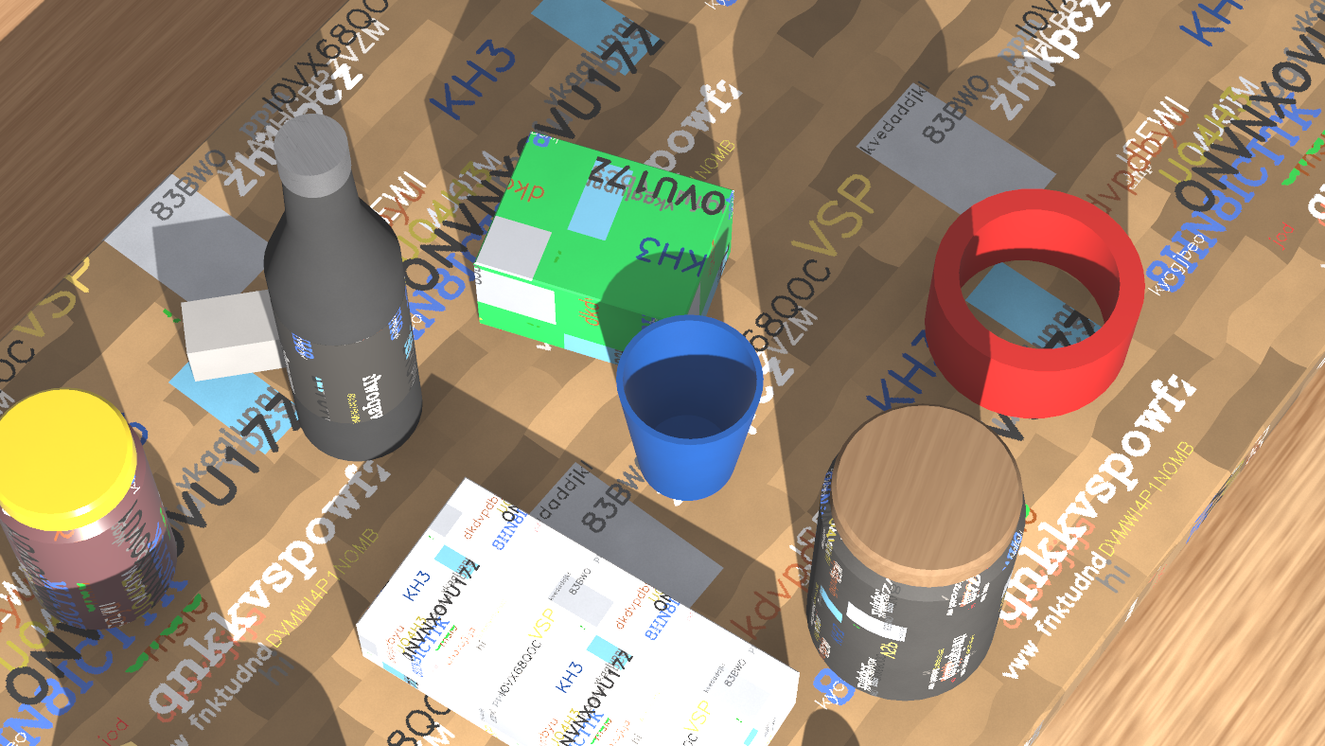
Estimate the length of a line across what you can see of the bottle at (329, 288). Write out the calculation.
Real size ~ 5.9 cm
Endpoints: (270, 302), (403, 272)
Size in pixels = sqrt((403 - 270)**2 + (302 - 272)**2) = 136 px
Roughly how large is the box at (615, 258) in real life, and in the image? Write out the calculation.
Real size ~ 11.2 cm
Endpoints: (491, 221), (715, 289)
Size in pixels = sqrt((715 - 491)**2 + (289 - 221)**2) = 234 px
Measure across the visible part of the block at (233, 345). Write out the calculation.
Real size ~ 3.8 cm
Endpoints: (226, 295), (238, 374)
Size in pixels = sqrt((238 - 226)**2 + (374 - 295)**2) = 80 px
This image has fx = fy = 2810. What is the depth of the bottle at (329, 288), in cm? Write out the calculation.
Depth = focal length * real size / size in pixels = 2810 * 5.9 / 136 = 121.9 cm
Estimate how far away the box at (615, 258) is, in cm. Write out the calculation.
Depth = focal length * real size / size in pixels = 2810 * 11.2 / 234 = 134.5 cm
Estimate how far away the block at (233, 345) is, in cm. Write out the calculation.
Depth = focal length * real size / size in pixels = 2810 * 3.8 / 80 = 133.5 cm
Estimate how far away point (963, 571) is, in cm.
115.7
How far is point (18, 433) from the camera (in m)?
1.202
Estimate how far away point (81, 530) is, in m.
1.199
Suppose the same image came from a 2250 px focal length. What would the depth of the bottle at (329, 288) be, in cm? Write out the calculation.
Depth = focal length * real size / size in pixels = 2250 * 5.9 / 136 = 97.6 cm
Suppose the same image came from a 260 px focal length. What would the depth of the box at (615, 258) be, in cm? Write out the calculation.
Depth = focal length * real size / size in pixels = 260 * 11.2 / 234 = 12.4 cm
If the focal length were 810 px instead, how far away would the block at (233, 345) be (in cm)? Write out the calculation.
Depth = focal length * real size / size in pixels = 810 * 3.8 / 80 = 38.5 cm
